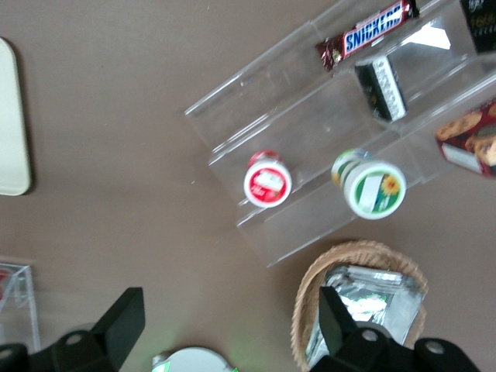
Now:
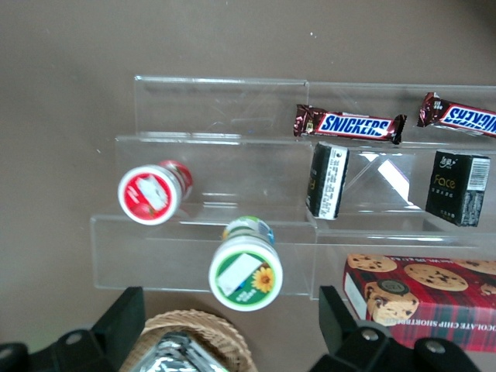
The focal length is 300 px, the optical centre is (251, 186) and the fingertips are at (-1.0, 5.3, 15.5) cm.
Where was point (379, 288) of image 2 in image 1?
[478, 140]
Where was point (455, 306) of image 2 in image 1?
out of view
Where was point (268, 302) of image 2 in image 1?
[402, 198]
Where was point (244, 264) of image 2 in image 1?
[370, 184]
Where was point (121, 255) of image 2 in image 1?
[271, 236]
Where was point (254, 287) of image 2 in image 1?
[386, 195]
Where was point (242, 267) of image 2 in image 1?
[370, 187]
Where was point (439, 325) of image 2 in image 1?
out of view
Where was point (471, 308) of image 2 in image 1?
out of view
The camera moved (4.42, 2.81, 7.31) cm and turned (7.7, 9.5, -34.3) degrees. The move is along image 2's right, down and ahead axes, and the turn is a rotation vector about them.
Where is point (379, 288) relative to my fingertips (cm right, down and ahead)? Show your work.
In image 1: (478, 140)
Lens distortion: small, but the point shifts too little to triangulate reliably
Depth by eye ≈ 24.1 cm
Right of the camera ≈ 10.4 cm
Down from the camera ≈ 8.3 cm
From the fingertips = (right, down, depth) − fingertips = (10.4, 8.3, 24.1) − (-1.0, 5.3, 15.5) = (11.4, 3.0, 8.6) cm
Is that point where the fingertips would close? no
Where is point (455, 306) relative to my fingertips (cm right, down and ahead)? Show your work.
In image 1: out of view, so can't triangulate
Depth by eye ≈ 22.4 cm
Right of the camera ≈ 15.4 cm
Down from the camera ≈ 9.1 cm
From the fingertips = (right, down, depth) − fingertips = (15.4, 9.1, 22.4) − (-1.0, 5.3, 15.5) = (16.4, 3.8, 6.9) cm
Is that point where the fingertips would close? no
